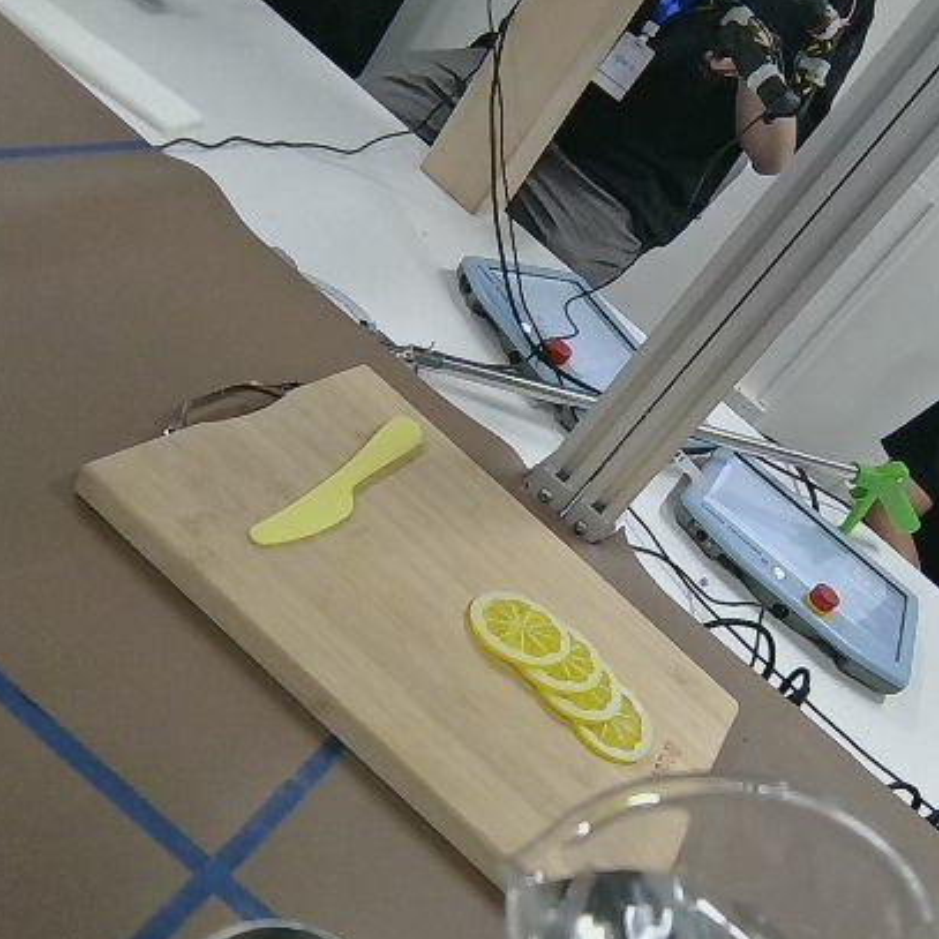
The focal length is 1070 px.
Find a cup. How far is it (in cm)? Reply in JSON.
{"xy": [697, 914], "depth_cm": 13.2}
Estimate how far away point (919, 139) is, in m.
0.588
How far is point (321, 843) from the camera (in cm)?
44.2
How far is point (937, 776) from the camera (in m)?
1.047
